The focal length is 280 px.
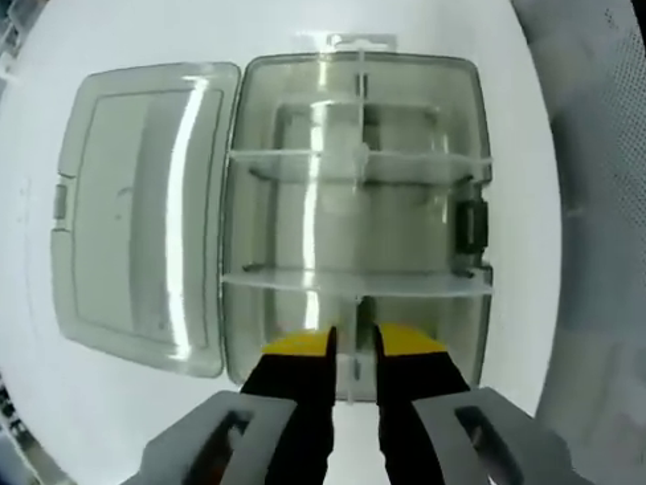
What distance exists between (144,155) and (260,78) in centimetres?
7.7

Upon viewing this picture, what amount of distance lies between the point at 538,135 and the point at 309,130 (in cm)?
15.7

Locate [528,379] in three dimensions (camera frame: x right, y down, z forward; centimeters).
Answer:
(14.0, 10.5, 14.3)

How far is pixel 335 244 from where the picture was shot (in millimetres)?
159

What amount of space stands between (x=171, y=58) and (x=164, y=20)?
0.226 feet

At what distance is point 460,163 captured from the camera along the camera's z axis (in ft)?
0.342

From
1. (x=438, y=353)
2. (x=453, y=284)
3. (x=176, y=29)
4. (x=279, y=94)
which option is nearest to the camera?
(x=438, y=353)

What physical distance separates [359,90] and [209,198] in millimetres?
99

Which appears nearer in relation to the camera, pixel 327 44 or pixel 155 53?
pixel 327 44

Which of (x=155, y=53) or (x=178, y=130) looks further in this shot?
(x=155, y=53)

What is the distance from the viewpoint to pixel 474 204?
0.368ft

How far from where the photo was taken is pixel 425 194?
5.98 inches

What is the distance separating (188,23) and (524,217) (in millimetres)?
317

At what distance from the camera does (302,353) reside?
88 mm

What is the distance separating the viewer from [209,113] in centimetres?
13.1

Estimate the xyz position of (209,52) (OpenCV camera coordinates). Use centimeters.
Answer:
(-9.5, -14.6, 17.3)

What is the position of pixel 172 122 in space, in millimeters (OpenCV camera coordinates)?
(-85, -62, 129)

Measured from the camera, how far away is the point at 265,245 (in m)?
0.161

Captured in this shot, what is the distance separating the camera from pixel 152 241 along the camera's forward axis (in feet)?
0.427

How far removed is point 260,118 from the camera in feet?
0.455

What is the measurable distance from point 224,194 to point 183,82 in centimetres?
7.8

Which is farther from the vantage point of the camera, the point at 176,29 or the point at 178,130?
the point at 176,29

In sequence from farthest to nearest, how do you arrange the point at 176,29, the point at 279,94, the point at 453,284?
the point at 176,29
the point at 279,94
the point at 453,284
